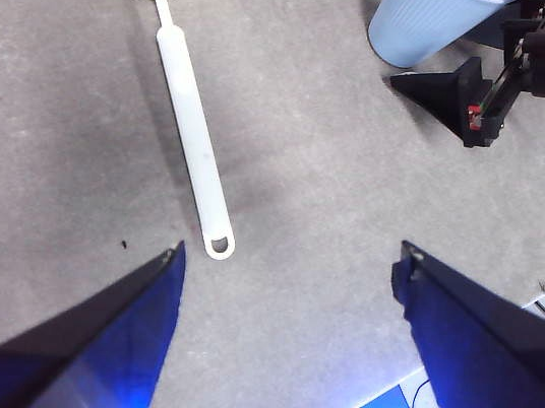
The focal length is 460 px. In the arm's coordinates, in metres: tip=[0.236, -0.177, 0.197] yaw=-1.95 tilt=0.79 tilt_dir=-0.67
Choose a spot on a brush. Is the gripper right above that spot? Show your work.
Brush: pixel (187, 115)
Going straight down, the gripper lands at: (210, 323)
Error right in the picture ≈ -0.027 m
Error up in the picture ≈ 0.133 m
Picture right, in the arm's axes = (cos(yaw), sin(yaw)) = (cos(-1.95), sin(-1.95)) = (-0.370, -0.929)
Picture up, in the arm's axes = (-sin(yaw), cos(yaw)) = (0.929, -0.370)
Move = error right × picture right + error up × picture up = -0.027 × (-0.370, -0.929) + 0.133 × (0.929, -0.370) = (0.134, -0.024) m
New position = tip + move = (0.236, -0.177) + (0.134, -0.024) = (0.370, -0.201) m
Length of the move = √(0.134² + (-0.024)²) = 0.136 m
Lined up (within 0.02 m)? 0.136 ≥ 0.02, so no
